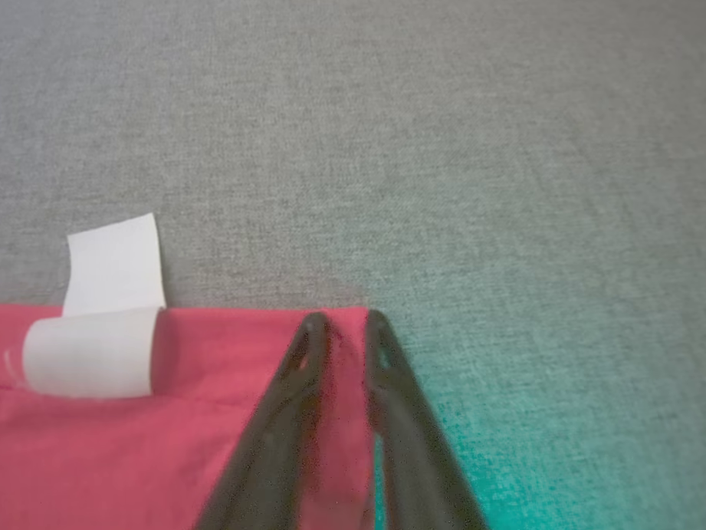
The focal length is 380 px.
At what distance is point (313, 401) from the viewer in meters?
0.074

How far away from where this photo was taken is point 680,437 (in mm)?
95

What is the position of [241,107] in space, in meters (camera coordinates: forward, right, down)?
(0.135, -0.039, -0.055)

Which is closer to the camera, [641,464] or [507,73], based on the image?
[641,464]

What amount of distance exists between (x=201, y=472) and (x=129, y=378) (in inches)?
1.09

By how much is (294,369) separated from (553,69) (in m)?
0.150

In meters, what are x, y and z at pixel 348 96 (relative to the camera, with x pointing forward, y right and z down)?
(0.139, -0.002, -0.060)

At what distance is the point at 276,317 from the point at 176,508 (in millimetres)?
49

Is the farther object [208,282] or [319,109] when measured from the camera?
[319,109]

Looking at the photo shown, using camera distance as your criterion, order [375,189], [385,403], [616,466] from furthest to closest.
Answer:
[375,189]
[616,466]
[385,403]

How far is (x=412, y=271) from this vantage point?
11.0cm

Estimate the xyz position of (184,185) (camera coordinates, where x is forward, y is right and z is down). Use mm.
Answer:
(119, -53, -25)

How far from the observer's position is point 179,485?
0.259 feet

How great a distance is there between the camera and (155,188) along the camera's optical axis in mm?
118

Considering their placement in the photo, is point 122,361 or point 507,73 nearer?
point 122,361

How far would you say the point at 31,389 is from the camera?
0.283 ft

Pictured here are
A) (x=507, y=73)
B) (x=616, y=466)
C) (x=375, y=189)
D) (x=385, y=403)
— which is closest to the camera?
(x=385, y=403)

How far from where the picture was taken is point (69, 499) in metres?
0.076

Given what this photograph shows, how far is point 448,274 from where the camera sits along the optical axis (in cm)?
11.0

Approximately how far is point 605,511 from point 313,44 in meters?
0.177

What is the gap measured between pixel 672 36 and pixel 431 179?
143mm

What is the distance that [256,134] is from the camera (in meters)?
0.129

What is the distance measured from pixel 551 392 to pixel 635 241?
57mm
